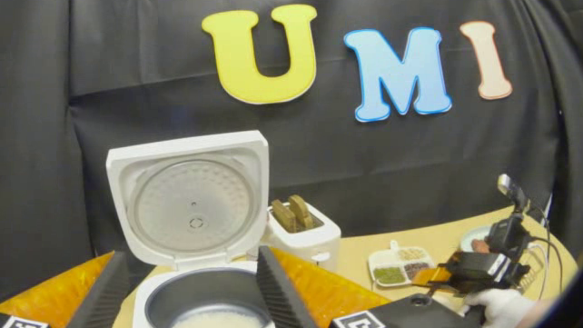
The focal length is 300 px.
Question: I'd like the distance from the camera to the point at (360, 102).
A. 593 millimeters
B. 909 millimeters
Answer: B

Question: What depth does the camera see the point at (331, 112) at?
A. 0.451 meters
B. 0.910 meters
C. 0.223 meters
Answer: B

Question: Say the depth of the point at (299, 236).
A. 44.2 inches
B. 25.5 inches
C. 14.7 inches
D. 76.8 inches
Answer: B

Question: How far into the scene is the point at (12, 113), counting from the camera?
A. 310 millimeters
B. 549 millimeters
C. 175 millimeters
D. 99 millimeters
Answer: B

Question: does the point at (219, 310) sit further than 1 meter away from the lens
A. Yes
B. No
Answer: B

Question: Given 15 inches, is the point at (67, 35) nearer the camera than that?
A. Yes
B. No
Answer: B

